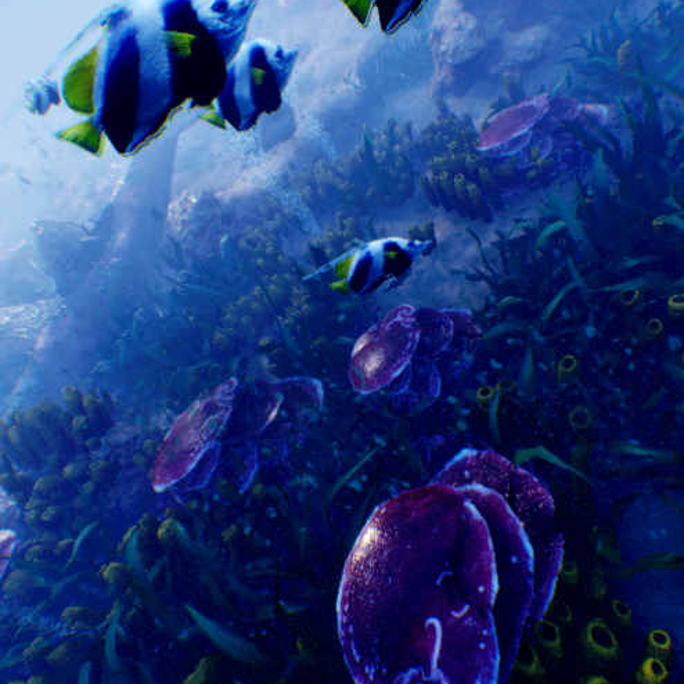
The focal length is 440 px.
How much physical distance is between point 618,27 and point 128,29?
7.76 m

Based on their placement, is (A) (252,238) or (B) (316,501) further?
(A) (252,238)

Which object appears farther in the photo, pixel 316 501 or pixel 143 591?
pixel 316 501

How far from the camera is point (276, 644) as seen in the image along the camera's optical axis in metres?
3.06

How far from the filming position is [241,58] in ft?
8.72

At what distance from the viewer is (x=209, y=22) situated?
1.59 meters

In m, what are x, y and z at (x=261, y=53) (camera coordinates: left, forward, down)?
(0.49, 2.66, -1.78)

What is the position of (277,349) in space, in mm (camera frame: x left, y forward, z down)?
(775, 5507, 77)

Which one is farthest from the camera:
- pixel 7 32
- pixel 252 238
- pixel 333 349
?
pixel 7 32

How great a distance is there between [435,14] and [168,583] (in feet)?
36.4

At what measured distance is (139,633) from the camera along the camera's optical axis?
10.2 feet

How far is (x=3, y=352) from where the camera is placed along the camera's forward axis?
10.7 meters

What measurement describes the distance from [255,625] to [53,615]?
2602 millimetres

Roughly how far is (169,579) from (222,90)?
11.2 ft

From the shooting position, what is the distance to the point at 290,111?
1055 cm

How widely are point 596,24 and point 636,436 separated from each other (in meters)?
7.62

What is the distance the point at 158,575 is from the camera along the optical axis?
11.5 feet

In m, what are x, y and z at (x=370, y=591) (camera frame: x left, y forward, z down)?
(-0.15, 2.29, 1.24)

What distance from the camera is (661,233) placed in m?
3.60

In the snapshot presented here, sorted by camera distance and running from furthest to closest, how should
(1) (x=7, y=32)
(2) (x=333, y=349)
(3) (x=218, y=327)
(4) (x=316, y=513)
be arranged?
(1) (x=7, y=32) > (3) (x=218, y=327) > (2) (x=333, y=349) > (4) (x=316, y=513)

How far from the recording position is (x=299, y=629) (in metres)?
2.51

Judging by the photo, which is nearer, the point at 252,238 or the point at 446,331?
the point at 446,331

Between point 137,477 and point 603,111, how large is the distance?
7.15 meters
